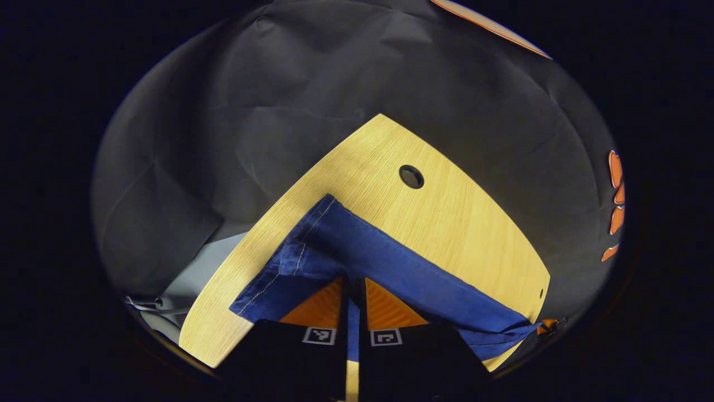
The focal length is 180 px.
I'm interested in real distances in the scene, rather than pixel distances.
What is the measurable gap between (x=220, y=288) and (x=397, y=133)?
0.509 metres

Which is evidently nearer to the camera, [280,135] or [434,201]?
[434,201]

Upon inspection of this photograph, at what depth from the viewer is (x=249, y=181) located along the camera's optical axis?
0.569m

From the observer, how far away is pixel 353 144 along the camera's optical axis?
0.347 m

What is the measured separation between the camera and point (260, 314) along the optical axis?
15.3 centimetres

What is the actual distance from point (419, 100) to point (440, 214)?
29.8 cm

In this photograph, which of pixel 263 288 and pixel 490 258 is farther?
pixel 490 258

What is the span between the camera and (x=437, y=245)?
0.296 m

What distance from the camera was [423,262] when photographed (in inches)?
10.51

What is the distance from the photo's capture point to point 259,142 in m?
0.449

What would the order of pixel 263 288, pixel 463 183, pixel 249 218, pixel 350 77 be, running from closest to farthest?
1. pixel 263 288
2. pixel 350 77
3. pixel 463 183
4. pixel 249 218

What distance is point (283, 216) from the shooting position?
0.234 meters

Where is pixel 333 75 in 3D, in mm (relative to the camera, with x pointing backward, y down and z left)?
(-312, -346, 56)

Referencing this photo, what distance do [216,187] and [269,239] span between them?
1.665 ft

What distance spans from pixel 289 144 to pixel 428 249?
0.481 metres

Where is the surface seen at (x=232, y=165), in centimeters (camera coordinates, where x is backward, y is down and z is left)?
(-48.2, -15.0, 41.9)

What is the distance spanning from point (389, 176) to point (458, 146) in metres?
0.232

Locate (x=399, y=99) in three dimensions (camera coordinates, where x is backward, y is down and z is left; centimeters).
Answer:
(-35.1, -28.6, -10.2)

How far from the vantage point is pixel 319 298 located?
0.108m

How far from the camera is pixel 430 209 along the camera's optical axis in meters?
0.333

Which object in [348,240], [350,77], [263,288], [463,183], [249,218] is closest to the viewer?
[263,288]

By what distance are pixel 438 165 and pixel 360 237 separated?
1.003ft

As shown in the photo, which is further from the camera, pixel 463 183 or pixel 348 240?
pixel 463 183
